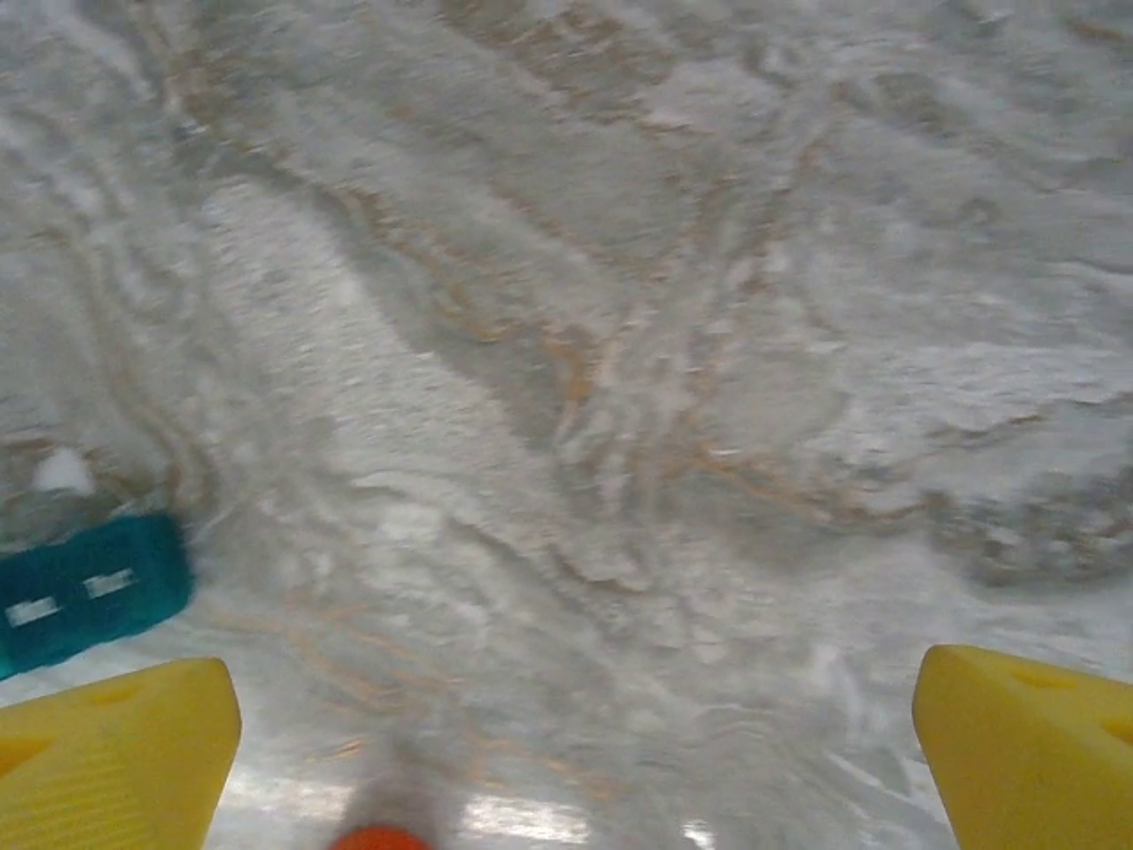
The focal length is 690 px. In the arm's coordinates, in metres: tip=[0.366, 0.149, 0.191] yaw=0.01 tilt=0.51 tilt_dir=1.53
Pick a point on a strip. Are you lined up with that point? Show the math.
Strip: pixel (89, 594)
Spot straight below the gripper: (562, 550)
Offset right in the picture: about -0.164 m
Offset up in the picture: about -0.009 m
Picture right, in the arm's axes = (cos(yaw), sin(yaw)) = (cos(0.01), sin(0.01)) = (1.000, 0.010)
Picture up, in the arm's axes = (-sin(yaw), cos(yaw)) = (-0.010, 1.000)
Move = offset right * picture right + offset up * picture up = -0.164 * (1.000, 0.010) + (-0.009) * (-0.010, 1.000) = (-0.164, -0.011) m
New position = tip + move = (0.366, 0.149) + (-0.164, -0.011) = (0.202, 0.138) m
Distance to move = sqrt((-0.164)^2 + (-0.011)^2) = 0.164 m
Lined up (within 0.02 m)? 0.164 >= 0.02, so no
